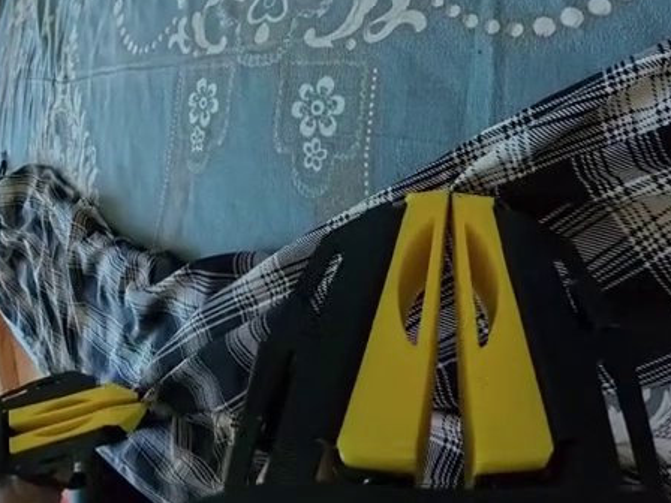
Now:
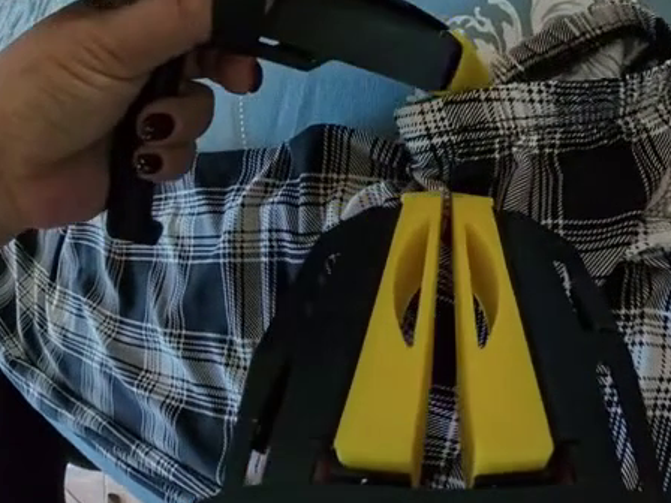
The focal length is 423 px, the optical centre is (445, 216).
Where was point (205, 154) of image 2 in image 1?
hidden
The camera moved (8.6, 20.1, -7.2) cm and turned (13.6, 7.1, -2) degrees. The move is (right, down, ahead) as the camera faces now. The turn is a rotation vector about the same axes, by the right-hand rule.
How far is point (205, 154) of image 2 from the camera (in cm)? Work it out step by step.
In image 1: hidden, so can't triangulate
Estimated depth ~ 27.7 cm
